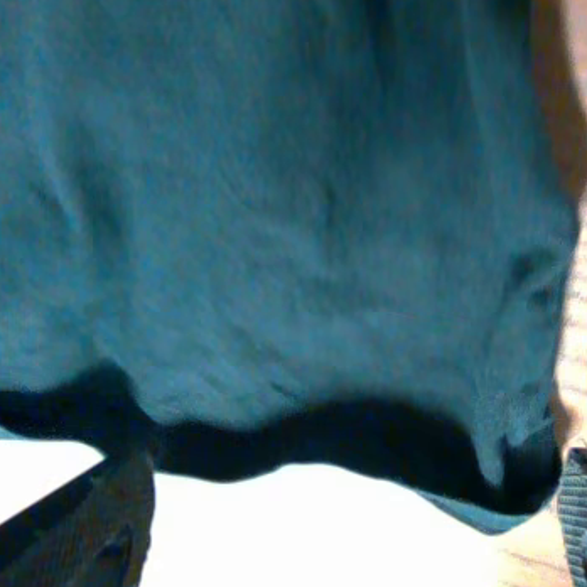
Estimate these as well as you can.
[INFO] distance from camera to the garment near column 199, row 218: 13.4 cm
[INFO] the garment horizontal side vs hand: left
[INFO] Tool tip up/down in camera frame to the garment: up
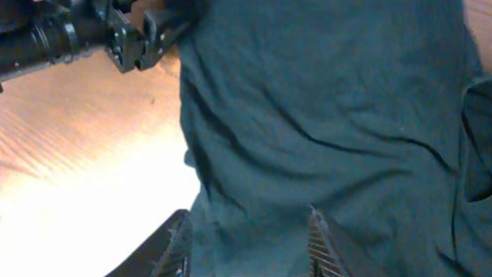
[INFO] distance from camera to the garment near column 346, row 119: 33.7 cm
[INFO] the garment horizontal side vs hand: right
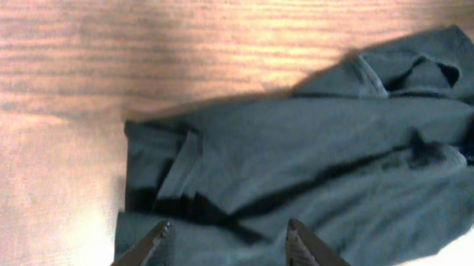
[INFO] distance from camera to the garment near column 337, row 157: 23.9 cm
[INFO] the garment horizontal side vs hand: right
